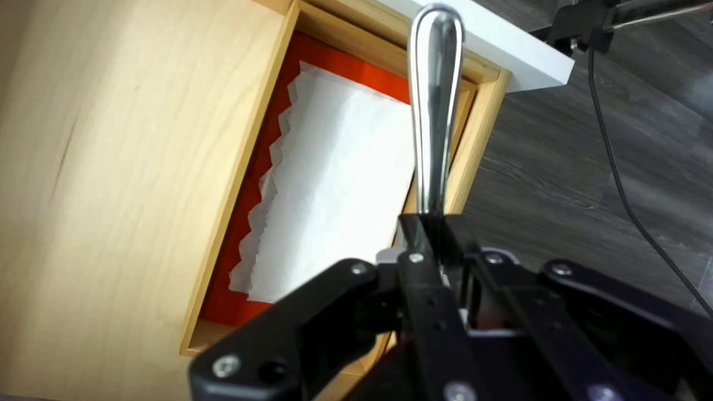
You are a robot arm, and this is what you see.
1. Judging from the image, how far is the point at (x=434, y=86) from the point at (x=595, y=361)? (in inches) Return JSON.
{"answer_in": 4.6}
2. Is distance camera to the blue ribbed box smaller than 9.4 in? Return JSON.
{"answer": null}
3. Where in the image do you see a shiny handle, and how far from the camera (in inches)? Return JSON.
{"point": [436, 84], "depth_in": 6.4}
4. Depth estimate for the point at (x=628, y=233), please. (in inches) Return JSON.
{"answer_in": 59.8}
